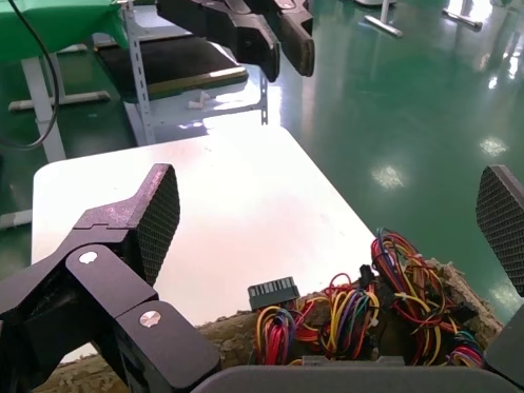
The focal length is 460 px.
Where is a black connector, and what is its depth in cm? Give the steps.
Location: (273, 292)
Edges: (250, 299), (296, 287)
Size in the image = sqrt((296 - 250)^2 + (299 - 287)^2) = 48 px
Actual size ≈ 3.9 cm
Depth = focal length * actual size / size in the image = 460 * 3.9 / 48 = 37.4 cm
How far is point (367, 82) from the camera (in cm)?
302.7
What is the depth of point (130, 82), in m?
1.772
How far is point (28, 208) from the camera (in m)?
1.792
